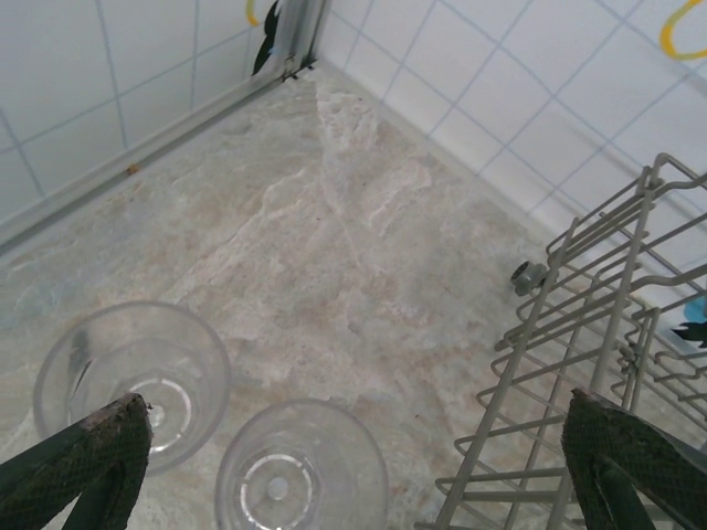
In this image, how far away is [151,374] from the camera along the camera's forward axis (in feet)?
0.939

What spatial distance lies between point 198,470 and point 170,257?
154 millimetres

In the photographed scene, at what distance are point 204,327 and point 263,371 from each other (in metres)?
0.100

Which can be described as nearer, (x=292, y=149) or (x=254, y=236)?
(x=254, y=236)

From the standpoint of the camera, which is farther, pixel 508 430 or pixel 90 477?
pixel 508 430

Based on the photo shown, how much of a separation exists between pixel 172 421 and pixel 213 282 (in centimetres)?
10.4

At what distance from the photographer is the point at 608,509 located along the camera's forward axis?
80 millimetres

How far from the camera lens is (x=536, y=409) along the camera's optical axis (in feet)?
1.204

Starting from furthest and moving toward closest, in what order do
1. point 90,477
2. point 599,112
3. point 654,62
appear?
point 599,112
point 654,62
point 90,477

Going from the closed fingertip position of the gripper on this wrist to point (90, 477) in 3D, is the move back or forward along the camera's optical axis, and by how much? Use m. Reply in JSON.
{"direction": "back", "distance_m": 0.021}

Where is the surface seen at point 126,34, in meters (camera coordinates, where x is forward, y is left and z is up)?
(0.321, 0.169, 0.174)

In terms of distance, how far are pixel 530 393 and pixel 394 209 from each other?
206mm

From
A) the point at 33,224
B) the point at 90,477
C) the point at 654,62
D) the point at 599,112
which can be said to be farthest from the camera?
the point at 599,112

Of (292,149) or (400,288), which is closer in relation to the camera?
(400,288)

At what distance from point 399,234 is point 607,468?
13.28 inches

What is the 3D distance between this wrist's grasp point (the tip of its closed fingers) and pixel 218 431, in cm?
22.2

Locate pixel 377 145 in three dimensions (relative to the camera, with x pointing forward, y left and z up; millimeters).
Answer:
(460, -27, 129)

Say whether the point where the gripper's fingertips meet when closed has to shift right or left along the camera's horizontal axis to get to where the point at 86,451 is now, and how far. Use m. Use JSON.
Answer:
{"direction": "left", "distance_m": 0.047}

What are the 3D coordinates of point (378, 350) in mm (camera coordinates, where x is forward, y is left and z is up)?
(348, -21, -67)

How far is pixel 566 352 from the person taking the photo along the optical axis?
1.304ft

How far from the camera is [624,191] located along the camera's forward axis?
0.432 meters

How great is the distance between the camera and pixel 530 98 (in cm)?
42.5

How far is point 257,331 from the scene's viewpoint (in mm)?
324

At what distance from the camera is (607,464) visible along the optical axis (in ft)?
0.264

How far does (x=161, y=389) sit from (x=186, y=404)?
0.75 inches

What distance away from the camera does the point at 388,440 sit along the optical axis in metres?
0.317

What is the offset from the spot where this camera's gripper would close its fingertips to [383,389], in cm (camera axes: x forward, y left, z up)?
(23.8, -2.3, -6.1)
